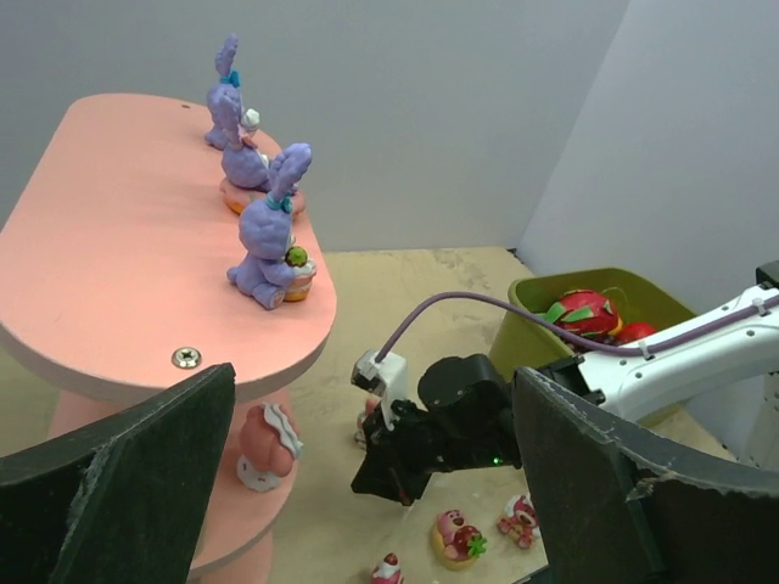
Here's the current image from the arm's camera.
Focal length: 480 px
The vertical direction in the picture that takes the pink toy @ [272, 447] to the purple bunny @ [263, 276] is up.
For the pink toy @ [272, 447] to be centred across the width of the image, it must move to the right.
